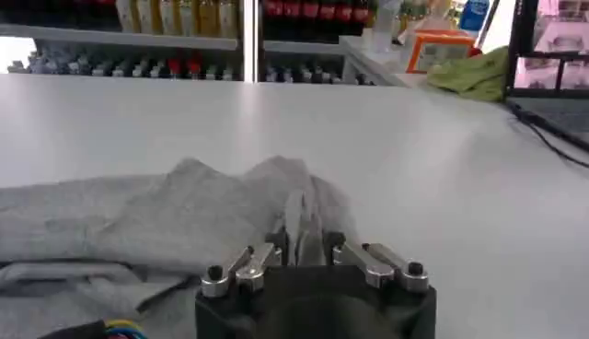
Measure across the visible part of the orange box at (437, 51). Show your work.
Physical size ≈ 15.6 cm
Edges: (402, 51), (469, 51)
Size in pixels = 469 - 402 = 67 px
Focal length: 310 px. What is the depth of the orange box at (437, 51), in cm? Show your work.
Distance from the camera = focal length · physical size / size in pixels = 310 · 15.6 / 67 = 72.2 cm
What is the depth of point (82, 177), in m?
0.29
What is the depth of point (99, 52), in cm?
133.3
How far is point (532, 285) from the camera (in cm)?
23.3
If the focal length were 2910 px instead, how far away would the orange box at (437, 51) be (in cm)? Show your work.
Distance from the camera = focal length · physical size / size in pixels = 2910 · 15.6 / 67 = 677.6 cm
